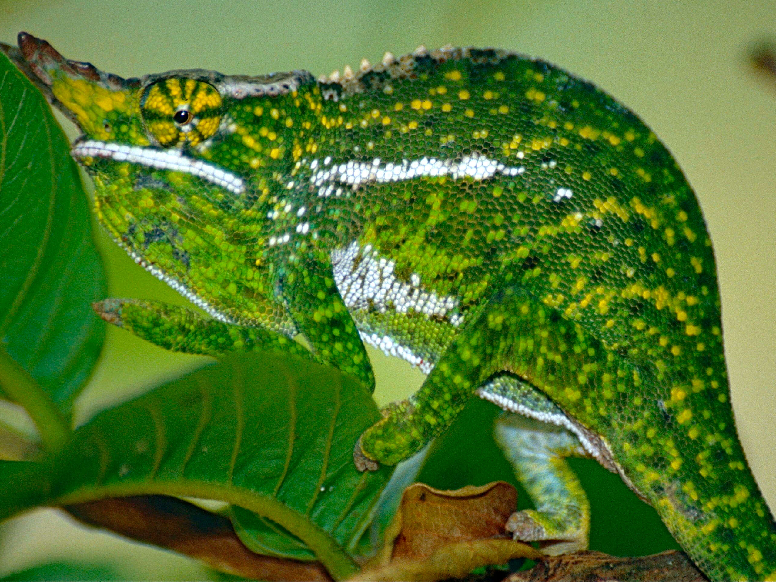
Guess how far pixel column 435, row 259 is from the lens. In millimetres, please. 138
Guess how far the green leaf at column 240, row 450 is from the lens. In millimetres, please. 118
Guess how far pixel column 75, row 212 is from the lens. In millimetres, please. 130
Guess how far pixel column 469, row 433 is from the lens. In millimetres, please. 157
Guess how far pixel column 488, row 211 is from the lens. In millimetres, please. 137
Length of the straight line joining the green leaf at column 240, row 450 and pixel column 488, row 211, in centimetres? 4.4
